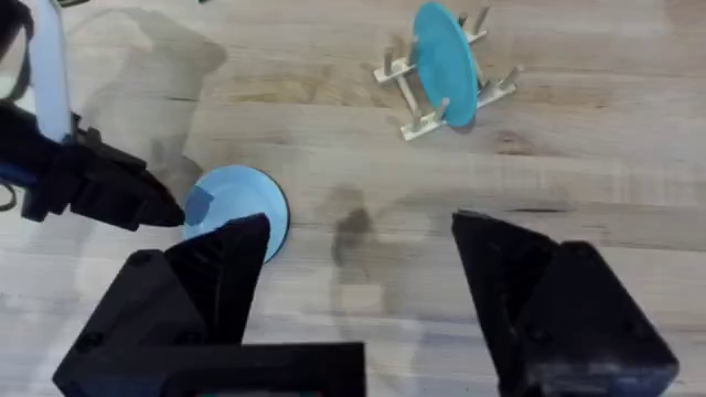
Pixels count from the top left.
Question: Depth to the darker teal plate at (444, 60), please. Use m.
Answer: Around 0.364m.

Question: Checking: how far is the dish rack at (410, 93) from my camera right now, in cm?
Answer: Estimated at 43.1cm.

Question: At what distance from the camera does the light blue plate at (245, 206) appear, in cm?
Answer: Depth: 43.5cm.

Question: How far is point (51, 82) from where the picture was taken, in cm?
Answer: I'd say 28.5cm.

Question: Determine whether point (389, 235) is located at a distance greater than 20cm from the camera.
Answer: yes

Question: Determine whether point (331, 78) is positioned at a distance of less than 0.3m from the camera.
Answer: no

